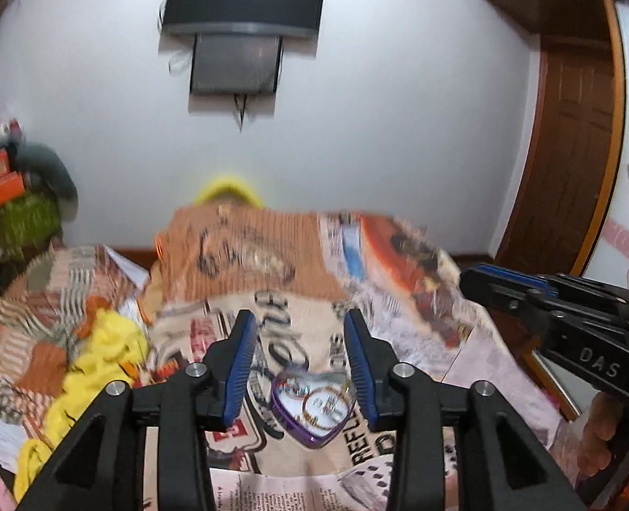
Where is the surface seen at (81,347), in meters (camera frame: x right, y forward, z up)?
(-0.581, 0.486, -0.241)

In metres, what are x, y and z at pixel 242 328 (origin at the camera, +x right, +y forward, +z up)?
(-0.028, 0.104, -0.029)

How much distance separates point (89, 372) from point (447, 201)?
198.3 cm

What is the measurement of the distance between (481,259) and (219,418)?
2492 millimetres

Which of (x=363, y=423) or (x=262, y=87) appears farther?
(x=262, y=87)

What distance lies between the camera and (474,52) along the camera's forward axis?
1.197 meters

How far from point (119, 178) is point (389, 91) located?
149.3 centimetres

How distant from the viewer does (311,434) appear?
246mm

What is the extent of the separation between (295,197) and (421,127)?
2.766ft

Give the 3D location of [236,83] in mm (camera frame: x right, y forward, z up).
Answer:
(-337, 1021, 758)

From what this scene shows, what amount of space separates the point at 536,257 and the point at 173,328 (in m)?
2.211

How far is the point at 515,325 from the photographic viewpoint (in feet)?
4.566

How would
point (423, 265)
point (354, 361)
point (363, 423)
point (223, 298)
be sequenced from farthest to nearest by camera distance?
point (423, 265) > point (223, 298) > point (363, 423) > point (354, 361)

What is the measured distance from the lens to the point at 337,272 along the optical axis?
26.57 inches

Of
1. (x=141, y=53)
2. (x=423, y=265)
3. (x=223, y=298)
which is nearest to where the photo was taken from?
(x=223, y=298)

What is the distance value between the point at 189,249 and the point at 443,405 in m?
0.571

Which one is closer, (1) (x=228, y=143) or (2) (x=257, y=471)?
(2) (x=257, y=471)

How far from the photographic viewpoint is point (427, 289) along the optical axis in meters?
0.666

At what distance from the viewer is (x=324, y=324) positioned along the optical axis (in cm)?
44.1

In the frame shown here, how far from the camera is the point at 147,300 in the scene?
0.538 m

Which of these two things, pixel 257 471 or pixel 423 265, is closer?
pixel 257 471

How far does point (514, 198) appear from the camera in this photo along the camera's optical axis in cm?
175.9

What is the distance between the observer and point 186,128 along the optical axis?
1127 mm
